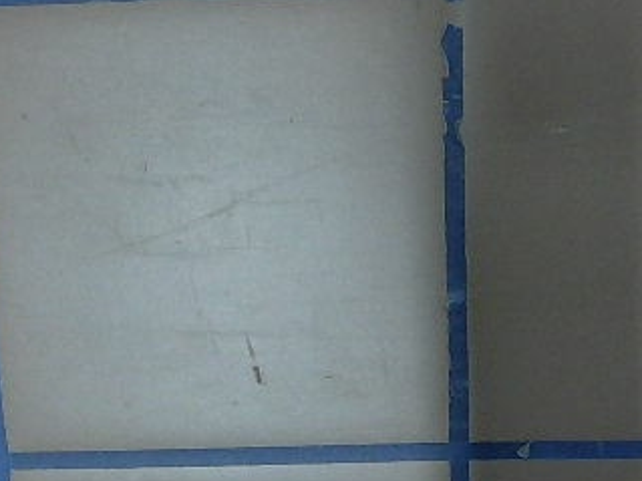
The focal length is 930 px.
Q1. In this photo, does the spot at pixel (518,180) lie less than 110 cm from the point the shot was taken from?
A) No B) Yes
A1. B

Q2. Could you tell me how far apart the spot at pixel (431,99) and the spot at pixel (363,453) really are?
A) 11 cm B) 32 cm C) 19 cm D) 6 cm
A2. C

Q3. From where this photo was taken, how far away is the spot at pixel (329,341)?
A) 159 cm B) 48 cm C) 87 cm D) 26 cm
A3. B

